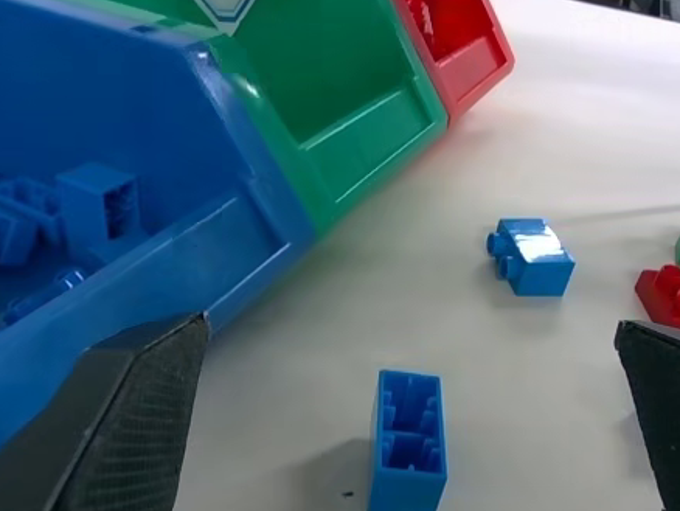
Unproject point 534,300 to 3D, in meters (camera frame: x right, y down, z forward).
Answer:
(0.074, 0.017, 0.230)

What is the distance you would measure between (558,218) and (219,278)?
185 millimetres

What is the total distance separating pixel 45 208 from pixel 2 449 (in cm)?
17.5

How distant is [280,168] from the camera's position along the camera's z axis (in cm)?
18.2

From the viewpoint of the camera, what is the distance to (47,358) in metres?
0.120

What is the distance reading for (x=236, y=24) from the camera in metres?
0.301

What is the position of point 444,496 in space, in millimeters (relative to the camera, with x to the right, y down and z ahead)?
(27, 62, 152)

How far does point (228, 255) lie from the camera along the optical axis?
162mm

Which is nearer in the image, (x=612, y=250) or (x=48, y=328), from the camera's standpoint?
(x=48, y=328)

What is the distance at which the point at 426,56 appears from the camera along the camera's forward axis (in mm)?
281

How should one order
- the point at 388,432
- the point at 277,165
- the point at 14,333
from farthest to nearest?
the point at 277,165
the point at 388,432
the point at 14,333

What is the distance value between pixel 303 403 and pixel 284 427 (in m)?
0.010

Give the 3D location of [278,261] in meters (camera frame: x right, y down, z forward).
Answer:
(-0.017, 0.002, 0.175)

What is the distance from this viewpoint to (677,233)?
0.284 m

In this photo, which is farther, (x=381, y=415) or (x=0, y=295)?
(x=0, y=295)

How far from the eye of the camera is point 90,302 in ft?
0.428

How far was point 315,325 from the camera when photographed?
201 millimetres

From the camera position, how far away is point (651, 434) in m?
0.088

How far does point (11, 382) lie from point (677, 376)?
0.367 feet

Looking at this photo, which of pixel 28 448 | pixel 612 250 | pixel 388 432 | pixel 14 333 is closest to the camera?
pixel 28 448

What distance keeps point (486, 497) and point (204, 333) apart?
3.62 inches

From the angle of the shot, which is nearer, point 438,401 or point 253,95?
point 438,401

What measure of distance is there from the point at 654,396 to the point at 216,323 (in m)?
0.103
